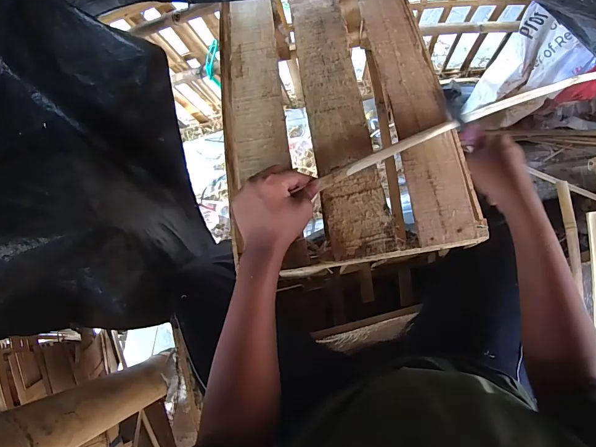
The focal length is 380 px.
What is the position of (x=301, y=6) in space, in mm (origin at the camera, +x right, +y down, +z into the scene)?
(-2, -376, 583)

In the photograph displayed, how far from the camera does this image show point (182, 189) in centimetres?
98.0

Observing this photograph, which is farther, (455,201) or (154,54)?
(154,54)

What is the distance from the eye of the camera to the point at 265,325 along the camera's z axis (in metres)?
0.423

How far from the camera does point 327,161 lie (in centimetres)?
52.7

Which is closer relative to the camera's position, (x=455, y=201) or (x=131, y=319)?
(x=455, y=201)

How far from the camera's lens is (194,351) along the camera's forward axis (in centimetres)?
61.6

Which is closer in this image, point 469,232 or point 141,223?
point 469,232

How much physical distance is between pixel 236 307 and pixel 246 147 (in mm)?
236

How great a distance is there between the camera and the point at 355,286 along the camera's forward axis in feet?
2.481

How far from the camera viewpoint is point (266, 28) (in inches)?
23.14

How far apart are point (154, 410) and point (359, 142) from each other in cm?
68.7

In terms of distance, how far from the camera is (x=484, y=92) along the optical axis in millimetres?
963

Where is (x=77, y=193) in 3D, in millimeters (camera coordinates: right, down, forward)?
(-395, -53, 590)

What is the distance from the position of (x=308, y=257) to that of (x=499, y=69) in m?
0.852

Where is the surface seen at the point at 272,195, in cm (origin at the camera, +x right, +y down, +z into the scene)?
(-2.9, -3.2, 43.6)

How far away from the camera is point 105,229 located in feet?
2.026

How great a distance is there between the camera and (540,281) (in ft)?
1.107

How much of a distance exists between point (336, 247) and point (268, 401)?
0.216 m

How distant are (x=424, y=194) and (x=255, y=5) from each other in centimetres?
44.5

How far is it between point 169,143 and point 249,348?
0.644 metres
